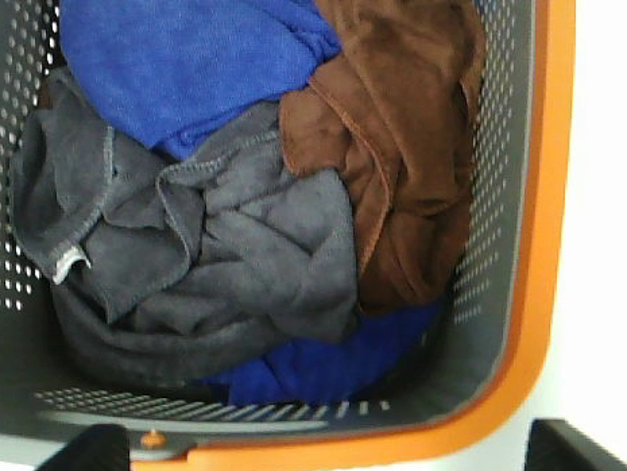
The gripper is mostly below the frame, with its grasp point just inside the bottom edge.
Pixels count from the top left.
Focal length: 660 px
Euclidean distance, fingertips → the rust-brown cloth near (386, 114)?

9.9in

